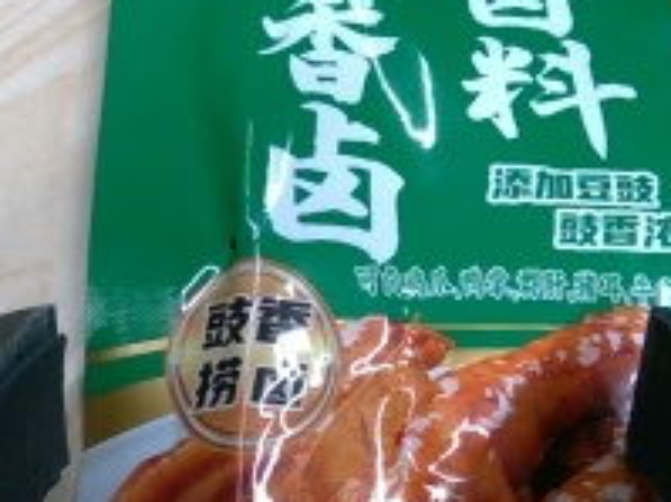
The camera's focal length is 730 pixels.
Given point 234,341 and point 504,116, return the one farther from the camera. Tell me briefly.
The more distant is point 504,116.
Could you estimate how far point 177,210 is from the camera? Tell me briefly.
Around 109 millimeters.
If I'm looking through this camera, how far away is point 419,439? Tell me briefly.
The depth is 94 millimeters.
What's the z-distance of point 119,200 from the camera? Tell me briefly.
It's roughly 111 millimeters from the lens.
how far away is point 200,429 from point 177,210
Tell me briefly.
Somewhere around 34 millimeters.
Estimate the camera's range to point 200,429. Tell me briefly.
93 millimeters from the camera.
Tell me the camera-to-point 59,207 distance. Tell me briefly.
About 114 millimeters.
